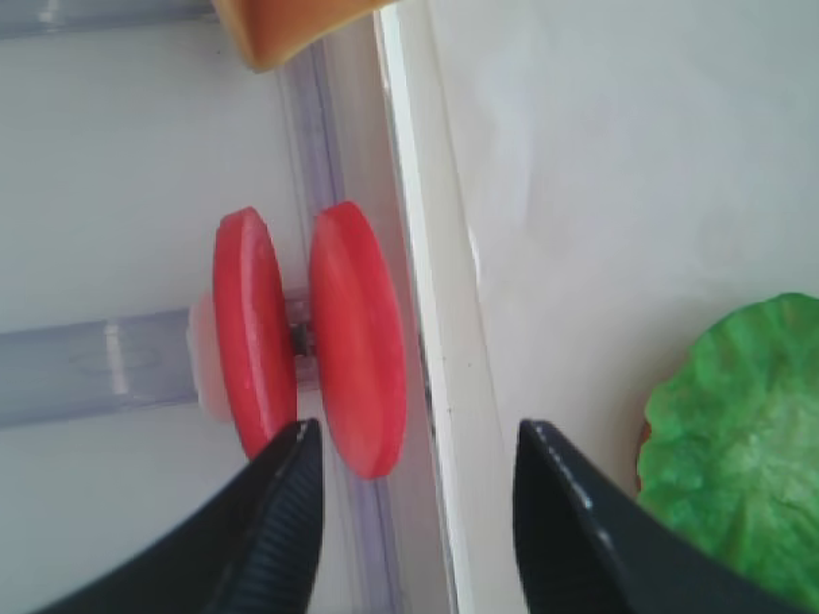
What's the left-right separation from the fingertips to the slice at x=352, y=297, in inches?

0.7 inches left or so.

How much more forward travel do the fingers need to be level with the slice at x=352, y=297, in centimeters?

5.8 centimeters from the fingertips.

